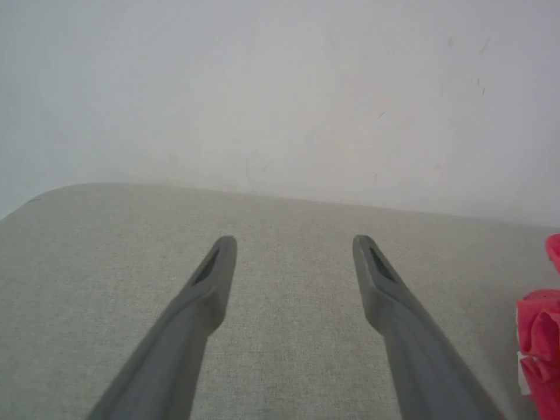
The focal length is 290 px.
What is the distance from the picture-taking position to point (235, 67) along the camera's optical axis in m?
0.482

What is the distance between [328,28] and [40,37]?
0.454 metres

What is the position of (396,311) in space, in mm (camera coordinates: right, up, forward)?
(29, -26, 71)

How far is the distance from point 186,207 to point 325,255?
194 mm

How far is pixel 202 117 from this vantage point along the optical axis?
529 mm

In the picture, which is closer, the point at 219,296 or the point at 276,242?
the point at 219,296

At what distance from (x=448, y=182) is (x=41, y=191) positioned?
0.847m

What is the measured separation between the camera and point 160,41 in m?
0.464

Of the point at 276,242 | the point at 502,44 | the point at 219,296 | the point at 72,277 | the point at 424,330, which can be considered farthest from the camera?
the point at 502,44

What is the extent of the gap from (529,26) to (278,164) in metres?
0.500

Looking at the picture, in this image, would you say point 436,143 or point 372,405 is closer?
point 372,405

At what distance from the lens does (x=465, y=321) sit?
252 mm

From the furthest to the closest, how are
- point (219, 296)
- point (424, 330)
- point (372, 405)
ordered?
1. point (372, 405)
2. point (219, 296)
3. point (424, 330)

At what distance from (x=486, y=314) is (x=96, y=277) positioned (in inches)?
14.31

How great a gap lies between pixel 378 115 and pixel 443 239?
0.856ft

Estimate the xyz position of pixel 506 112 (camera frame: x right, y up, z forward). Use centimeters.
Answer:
(43.5, 18.9, 51.0)

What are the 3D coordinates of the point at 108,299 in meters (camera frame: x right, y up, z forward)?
(-0.141, -0.074, 0.251)

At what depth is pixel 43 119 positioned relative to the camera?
53.3 cm

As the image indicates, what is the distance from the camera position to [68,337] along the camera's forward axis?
0.222 m

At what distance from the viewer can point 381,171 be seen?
582 millimetres

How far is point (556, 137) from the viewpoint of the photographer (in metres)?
0.535

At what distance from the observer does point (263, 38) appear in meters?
0.458

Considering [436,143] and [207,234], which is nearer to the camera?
[207,234]
